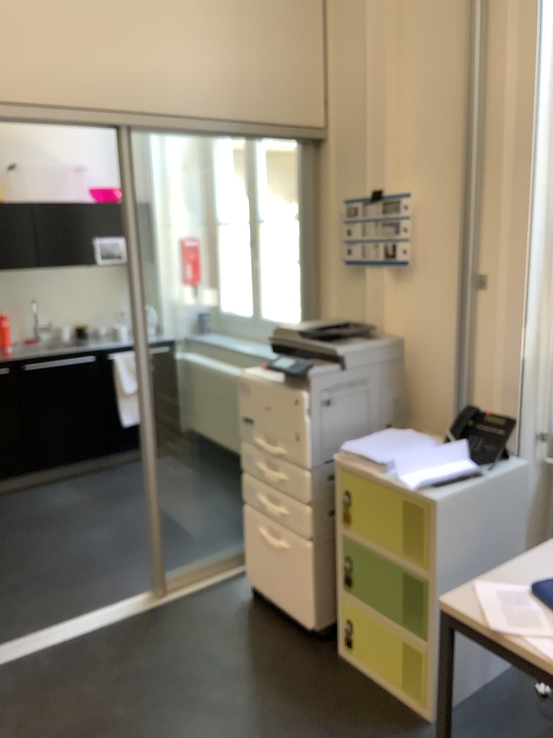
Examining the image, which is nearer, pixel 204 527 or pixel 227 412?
pixel 204 527

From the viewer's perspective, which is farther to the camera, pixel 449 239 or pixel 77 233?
pixel 77 233

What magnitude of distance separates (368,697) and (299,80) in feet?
8.40

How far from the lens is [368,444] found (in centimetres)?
234

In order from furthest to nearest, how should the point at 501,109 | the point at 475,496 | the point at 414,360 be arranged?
1. the point at 414,360
2. the point at 501,109
3. the point at 475,496

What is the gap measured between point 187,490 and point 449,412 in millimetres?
2157

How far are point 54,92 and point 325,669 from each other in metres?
2.36

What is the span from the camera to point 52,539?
135 inches

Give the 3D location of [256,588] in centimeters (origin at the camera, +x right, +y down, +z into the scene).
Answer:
(-8, 101, 279)

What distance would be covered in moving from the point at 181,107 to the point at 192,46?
248 millimetres

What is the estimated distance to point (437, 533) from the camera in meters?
1.96

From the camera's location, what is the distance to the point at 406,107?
2.54 m

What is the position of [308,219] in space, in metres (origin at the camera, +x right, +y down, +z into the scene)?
(0.16, -0.71, 3.12)

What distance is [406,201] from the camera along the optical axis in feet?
8.61

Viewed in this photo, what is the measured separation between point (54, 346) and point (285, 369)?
2468mm

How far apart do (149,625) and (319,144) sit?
231 centimetres

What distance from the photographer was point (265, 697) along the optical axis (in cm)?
223

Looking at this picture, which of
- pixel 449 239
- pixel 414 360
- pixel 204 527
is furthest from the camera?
pixel 204 527

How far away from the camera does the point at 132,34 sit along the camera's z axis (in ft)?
7.84

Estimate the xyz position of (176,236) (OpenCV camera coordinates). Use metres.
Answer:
(-0.79, -0.98, 4.92)

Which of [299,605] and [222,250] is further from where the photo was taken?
[222,250]

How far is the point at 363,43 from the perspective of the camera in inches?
103

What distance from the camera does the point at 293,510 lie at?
2.51 meters
